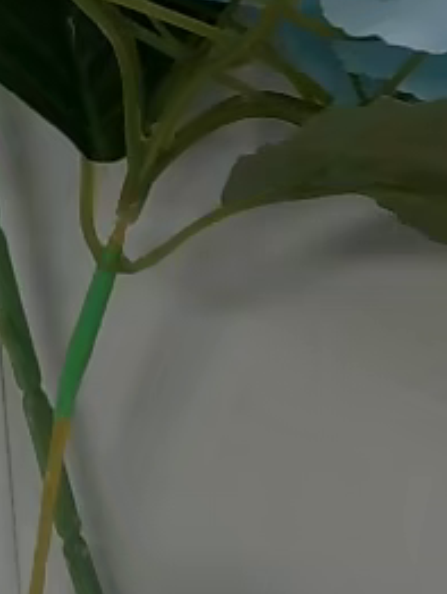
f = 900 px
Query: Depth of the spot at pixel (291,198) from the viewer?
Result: About 17.1 centimeters.
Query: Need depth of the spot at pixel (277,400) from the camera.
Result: 18.4 centimeters from the camera.
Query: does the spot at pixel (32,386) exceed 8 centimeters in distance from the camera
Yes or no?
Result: Yes
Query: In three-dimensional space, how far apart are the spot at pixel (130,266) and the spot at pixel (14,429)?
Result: Roughly 4.6 centimeters.
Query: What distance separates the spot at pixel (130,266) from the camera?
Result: Estimated at 17.9 centimeters.
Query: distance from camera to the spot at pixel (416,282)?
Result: The camera is 17.4 centimeters from the spot at pixel (416,282).
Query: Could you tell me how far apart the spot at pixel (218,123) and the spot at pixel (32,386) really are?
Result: That's roughly 6.8 centimeters.
